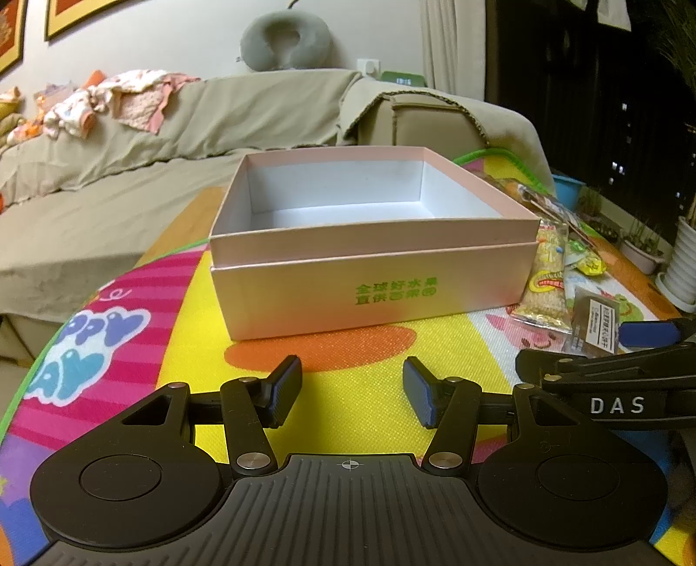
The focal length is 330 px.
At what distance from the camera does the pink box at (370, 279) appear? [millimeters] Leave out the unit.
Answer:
174
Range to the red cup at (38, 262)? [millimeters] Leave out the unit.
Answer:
Not in this picture
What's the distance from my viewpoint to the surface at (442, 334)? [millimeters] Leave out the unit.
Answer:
194
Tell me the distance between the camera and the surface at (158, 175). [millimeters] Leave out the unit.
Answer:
745
